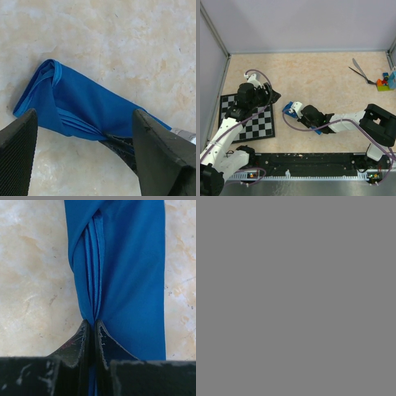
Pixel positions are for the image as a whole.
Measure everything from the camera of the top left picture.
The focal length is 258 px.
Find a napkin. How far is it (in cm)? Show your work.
Pixel: (78, 100)
Edges: (66, 135), (94, 82)
Apparent span = √((94 − 66)² + (135 − 82)²) = 60 px
Actual span ≈ 8.1 cm
Depth = focal length × actual span / apparent span = 258 × 8.1 / 60 = 34.8 cm
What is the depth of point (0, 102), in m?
0.296
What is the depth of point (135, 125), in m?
0.138
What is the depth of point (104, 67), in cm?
38.0
